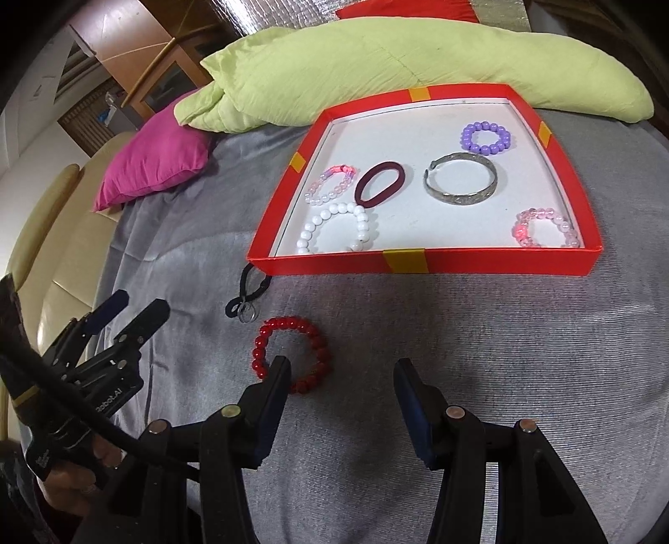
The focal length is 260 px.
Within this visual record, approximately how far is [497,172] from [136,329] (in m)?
0.30

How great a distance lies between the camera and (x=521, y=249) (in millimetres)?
112

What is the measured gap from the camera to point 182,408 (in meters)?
0.20

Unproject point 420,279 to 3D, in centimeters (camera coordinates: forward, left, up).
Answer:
(16.2, -5.3, 1.0)

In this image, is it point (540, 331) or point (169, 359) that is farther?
point (169, 359)

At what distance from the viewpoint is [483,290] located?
140 millimetres

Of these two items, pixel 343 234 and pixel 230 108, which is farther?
pixel 230 108

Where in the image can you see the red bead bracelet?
(292,355)

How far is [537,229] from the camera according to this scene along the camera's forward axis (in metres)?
0.13

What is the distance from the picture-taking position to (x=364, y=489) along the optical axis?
11.7cm

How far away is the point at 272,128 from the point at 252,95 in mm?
102

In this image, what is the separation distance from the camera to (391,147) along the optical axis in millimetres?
234

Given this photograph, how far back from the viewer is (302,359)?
0.561 feet

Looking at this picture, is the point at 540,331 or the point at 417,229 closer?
the point at 540,331

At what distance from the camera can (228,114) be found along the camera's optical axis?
0.34 metres

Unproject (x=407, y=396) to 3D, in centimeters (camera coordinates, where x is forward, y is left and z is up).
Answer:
(9.2, -2.7, -4.0)

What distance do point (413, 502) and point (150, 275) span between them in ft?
1.63

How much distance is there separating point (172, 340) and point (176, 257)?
0.516 feet
